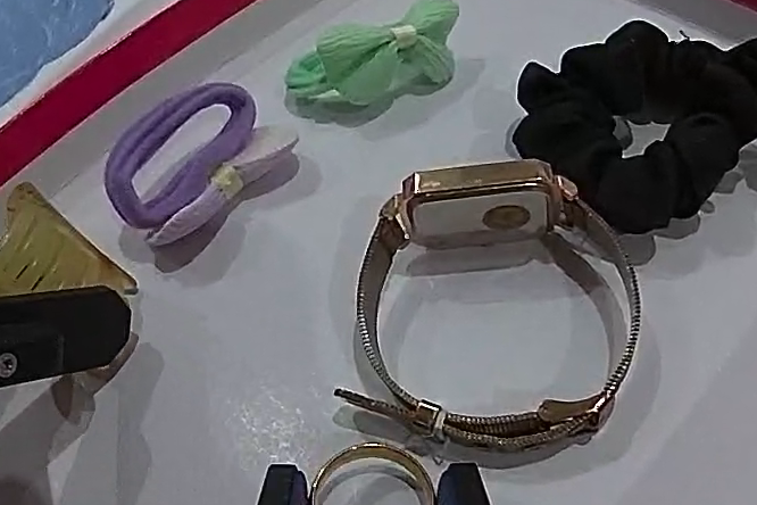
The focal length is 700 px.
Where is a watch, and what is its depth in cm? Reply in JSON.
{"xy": [492, 200], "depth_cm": 14.4}
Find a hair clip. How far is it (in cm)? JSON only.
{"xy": [359, 61], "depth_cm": 18.5}
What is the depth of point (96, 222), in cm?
18.8
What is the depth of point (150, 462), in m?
0.147
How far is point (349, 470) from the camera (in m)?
0.137
